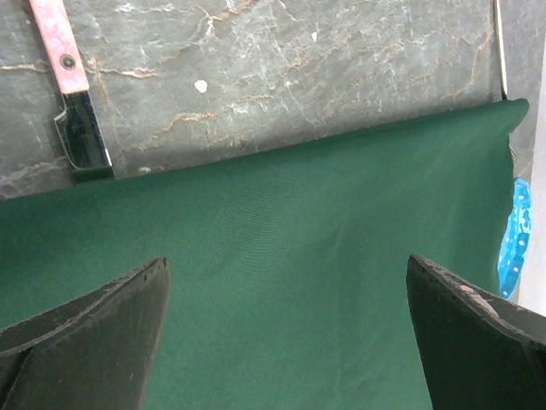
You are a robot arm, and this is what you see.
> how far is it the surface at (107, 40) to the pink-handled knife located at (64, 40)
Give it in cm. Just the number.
2
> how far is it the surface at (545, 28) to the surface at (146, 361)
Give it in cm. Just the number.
74
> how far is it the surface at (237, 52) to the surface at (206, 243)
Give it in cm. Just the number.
11
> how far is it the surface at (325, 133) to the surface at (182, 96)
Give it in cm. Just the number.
12
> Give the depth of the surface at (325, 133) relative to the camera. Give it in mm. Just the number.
300
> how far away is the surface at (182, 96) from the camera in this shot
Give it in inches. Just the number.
9
